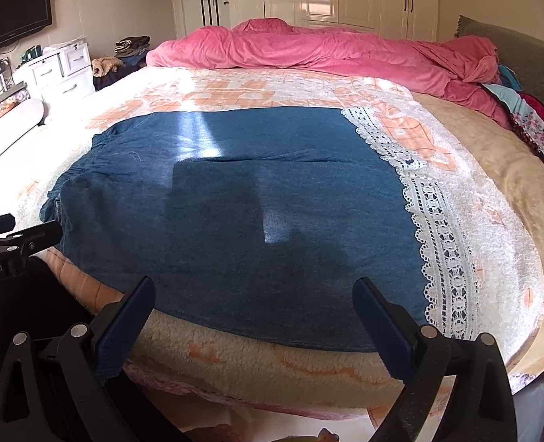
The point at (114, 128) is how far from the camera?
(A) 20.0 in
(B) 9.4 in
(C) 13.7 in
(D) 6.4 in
C
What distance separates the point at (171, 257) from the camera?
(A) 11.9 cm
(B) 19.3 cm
B
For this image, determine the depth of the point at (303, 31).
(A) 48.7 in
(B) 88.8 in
A
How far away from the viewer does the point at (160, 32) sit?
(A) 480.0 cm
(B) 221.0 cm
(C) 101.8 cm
B
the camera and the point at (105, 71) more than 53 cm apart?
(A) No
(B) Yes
B
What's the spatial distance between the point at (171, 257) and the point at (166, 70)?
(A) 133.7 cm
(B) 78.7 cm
B
